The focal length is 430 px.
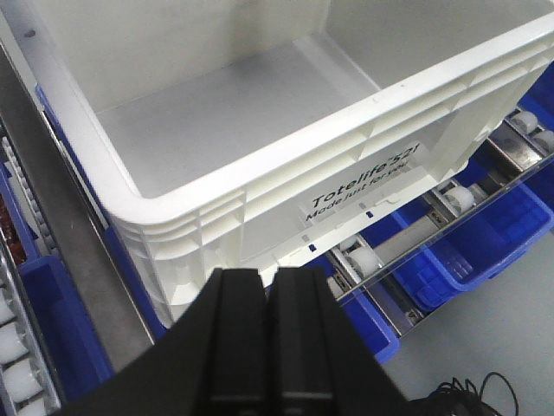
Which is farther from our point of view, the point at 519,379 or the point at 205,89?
the point at 519,379

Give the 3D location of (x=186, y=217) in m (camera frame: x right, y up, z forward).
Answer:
(-0.037, -0.013, 0.201)

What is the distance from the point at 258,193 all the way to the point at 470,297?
45.00 inches

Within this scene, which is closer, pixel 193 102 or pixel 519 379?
pixel 193 102

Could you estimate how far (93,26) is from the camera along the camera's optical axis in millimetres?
402

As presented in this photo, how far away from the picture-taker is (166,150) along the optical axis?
473mm

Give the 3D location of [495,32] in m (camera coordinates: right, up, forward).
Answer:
(0.206, 0.141, 0.387)

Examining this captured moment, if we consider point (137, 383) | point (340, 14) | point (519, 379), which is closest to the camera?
point (137, 383)

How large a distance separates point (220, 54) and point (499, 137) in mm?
346

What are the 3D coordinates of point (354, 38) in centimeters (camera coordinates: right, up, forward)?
(11.4, 19.5, 55.5)

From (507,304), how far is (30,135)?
1209mm

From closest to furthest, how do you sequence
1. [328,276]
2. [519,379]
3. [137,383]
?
1. [137,383]
2. [328,276]
3. [519,379]

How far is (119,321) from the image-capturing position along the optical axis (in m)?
0.353

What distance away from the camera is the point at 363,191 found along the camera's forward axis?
40.8cm

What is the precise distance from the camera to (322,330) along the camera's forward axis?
0.088m

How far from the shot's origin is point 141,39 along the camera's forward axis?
44.5cm

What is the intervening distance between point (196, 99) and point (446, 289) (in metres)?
0.576

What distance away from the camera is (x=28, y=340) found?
0.368 meters

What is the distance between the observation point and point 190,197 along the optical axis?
20.1cm

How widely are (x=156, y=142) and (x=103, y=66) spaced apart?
0.093 metres

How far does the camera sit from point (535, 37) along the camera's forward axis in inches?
11.01

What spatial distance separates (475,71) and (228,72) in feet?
1.088

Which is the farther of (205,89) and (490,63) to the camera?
(205,89)
